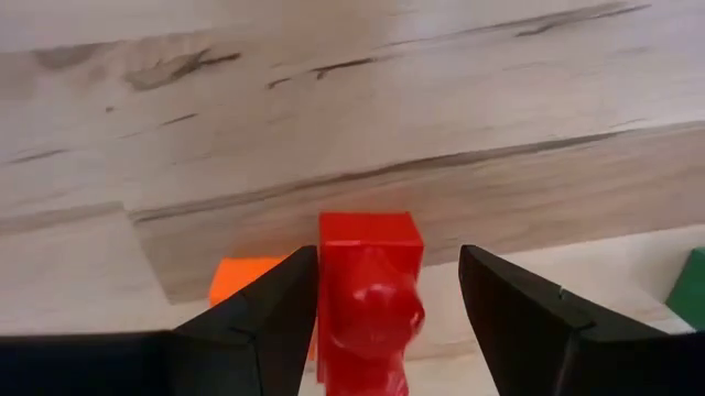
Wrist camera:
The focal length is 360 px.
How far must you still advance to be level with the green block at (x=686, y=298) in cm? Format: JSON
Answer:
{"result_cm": 3.0}
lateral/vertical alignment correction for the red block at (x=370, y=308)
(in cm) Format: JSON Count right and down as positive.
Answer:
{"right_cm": -0.7, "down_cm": 0.5}
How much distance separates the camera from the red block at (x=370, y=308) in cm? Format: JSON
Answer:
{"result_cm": 9.5}
